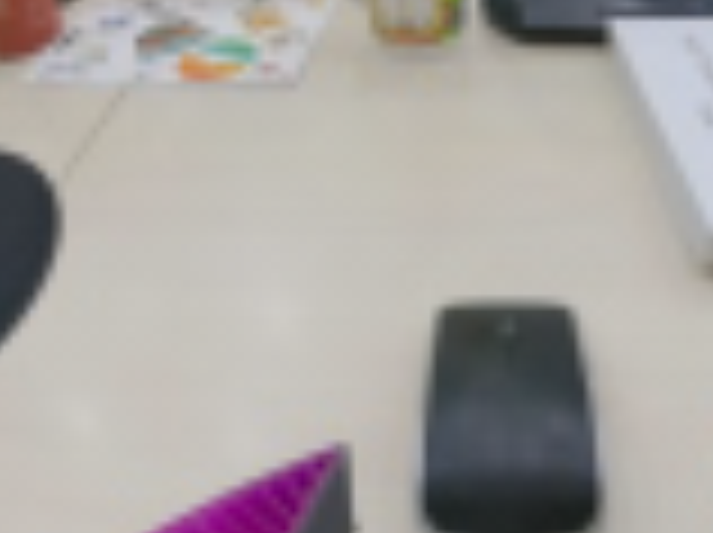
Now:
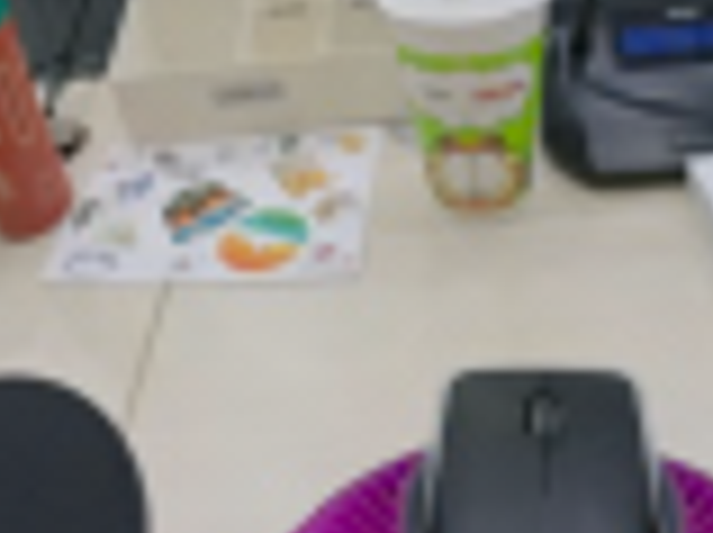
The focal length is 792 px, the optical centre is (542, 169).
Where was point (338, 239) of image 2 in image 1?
[282, 61]
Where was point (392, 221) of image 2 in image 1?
[333, 51]
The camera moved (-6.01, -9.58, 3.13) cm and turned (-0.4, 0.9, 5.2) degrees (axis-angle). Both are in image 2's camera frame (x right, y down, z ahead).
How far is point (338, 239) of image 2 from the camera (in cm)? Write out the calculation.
In image 1: (282, 61)
Lens distortion: too large to triangulate
Depth by eye ≈ 44.2 cm
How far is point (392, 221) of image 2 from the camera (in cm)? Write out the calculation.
In image 1: (333, 51)
Lens distortion: too large to triangulate
Depth by eye ≈ 45.8 cm
